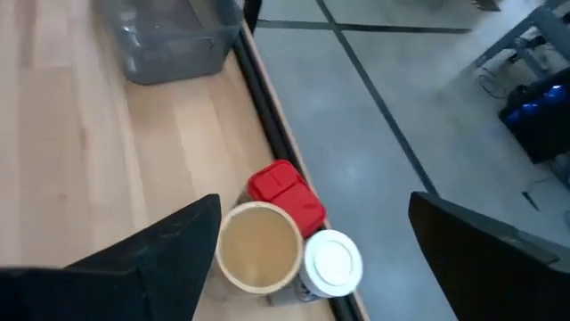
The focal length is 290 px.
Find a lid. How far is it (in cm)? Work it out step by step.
Location: (331, 275)
Endpoints: (328, 296), (338, 232)
Size in the image = √((338 − 328)² + (296 − 232)²) = 65 px
Actual size ≈ 4.4 cm
Depth = focal length × actual size / size in the image = 290 × 4.4 / 65 = 19.6 cm
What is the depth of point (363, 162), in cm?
160.8
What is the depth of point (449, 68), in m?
2.438
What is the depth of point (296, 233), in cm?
19.8
